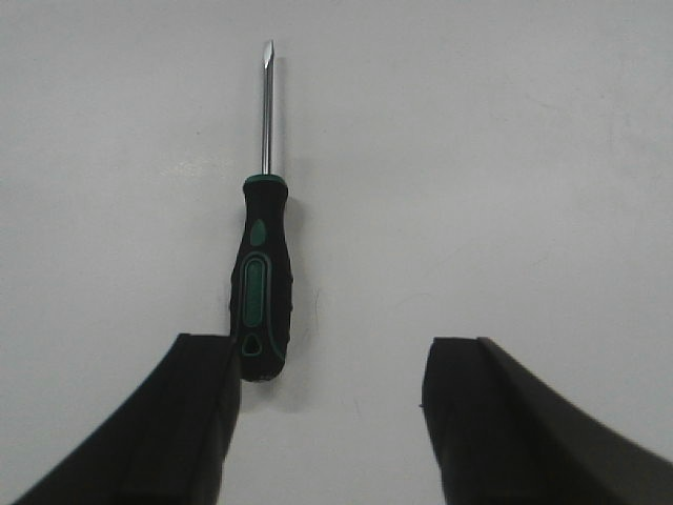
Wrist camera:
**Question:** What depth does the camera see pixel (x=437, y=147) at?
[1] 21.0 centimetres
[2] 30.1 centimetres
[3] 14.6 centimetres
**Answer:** [2]

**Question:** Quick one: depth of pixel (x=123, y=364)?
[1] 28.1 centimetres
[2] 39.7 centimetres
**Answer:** [1]

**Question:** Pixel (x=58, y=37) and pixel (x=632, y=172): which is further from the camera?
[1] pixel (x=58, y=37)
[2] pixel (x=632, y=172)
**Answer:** [1]

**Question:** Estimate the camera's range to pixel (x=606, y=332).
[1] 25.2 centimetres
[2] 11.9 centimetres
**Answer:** [1]

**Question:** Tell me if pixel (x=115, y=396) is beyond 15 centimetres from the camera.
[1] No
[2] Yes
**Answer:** [2]

